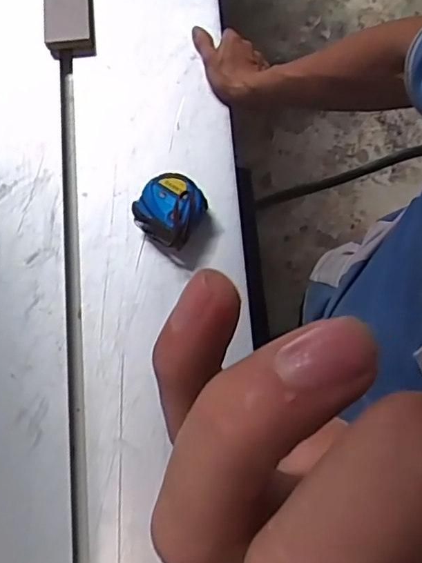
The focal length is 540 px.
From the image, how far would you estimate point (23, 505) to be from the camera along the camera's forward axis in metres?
0.619

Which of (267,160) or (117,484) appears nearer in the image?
(117,484)

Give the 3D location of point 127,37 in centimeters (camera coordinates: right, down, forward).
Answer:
(-11.4, -33.3, 72.9)

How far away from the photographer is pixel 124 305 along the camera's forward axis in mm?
659

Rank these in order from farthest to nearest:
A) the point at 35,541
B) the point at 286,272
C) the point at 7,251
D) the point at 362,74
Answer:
1. the point at 286,272
2. the point at 7,251
3. the point at 35,541
4. the point at 362,74

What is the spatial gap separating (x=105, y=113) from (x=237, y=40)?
7.82 inches

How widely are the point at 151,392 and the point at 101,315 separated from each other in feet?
0.364

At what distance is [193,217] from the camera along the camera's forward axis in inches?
25.79

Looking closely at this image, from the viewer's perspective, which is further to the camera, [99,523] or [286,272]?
[286,272]

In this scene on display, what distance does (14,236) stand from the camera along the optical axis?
68.4 centimetres

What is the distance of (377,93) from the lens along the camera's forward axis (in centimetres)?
53.7

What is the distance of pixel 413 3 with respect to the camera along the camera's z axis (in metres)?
1.522

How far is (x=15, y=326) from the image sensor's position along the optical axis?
0.663 m

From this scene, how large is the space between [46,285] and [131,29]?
0.366m

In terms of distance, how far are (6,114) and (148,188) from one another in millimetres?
240

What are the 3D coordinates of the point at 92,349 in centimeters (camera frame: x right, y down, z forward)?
(-14.3, 8.2, 65.4)

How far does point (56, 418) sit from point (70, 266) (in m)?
0.184

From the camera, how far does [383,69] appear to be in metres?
0.510

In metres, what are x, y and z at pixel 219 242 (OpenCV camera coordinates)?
(0.010, -0.049, 0.675)

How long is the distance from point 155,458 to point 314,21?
55.28 inches

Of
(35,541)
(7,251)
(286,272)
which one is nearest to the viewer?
(35,541)

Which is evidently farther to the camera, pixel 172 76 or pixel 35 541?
pixel 172 76

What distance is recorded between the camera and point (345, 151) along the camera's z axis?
149.9 centimetres
